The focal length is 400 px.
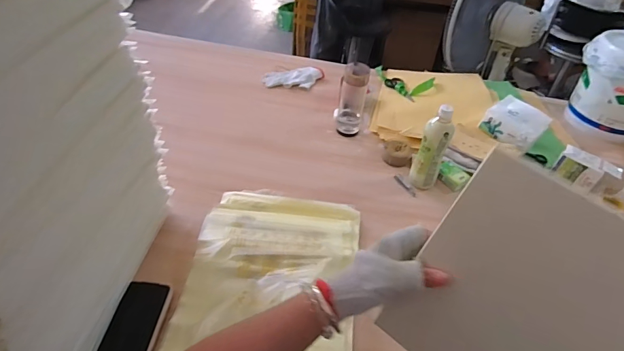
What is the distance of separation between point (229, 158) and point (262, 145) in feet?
0.35

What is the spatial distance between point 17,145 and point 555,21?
93.76 inches

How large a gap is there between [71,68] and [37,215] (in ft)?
0.55

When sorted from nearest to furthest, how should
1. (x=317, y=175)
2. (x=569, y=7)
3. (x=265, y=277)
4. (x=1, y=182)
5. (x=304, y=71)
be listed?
(x=1, y=182) → (x=265, y=277) → (x=317, y=175) → (x=304, y=71) → (x=569, y=7)

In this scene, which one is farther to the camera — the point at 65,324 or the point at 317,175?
the point at 317,175

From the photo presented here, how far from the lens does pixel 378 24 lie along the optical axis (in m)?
2.35

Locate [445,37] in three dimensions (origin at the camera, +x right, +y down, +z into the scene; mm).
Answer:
(427, -443, 1270)

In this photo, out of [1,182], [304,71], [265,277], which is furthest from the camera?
[304,71]

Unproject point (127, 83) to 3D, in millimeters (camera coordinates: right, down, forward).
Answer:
(-261, -130, 562)

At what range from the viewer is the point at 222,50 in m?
1.25

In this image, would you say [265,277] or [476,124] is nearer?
[265,277]

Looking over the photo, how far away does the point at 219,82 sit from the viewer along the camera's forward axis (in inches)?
48.05

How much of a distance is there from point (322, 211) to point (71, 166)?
20.10 inches

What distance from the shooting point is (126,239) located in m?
0.66

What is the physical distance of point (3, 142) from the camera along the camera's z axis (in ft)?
1.21

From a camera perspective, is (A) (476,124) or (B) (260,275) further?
(A) (476,124)

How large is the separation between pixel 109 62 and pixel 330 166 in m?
0.65

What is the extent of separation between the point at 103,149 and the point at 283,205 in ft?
1.35

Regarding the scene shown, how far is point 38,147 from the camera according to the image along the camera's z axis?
0.41m

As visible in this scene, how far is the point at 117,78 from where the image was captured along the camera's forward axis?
1.762 ft

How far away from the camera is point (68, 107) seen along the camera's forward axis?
0.45 metres

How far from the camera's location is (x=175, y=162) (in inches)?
39.81

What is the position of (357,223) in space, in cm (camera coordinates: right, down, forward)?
(9.6, 10.2, 84.1)
